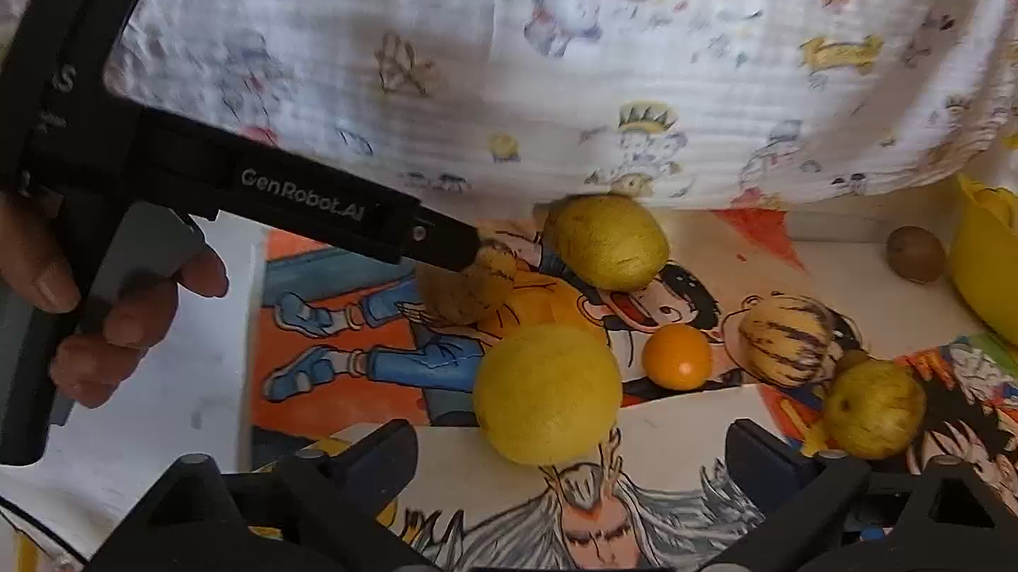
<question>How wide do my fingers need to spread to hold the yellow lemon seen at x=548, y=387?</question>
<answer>About 5.6 cm.</answer>
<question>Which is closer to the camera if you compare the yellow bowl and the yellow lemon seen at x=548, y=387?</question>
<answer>The yellow lemon.</answer>
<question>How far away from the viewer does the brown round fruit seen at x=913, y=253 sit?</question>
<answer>About 40.4 cm.</answer>
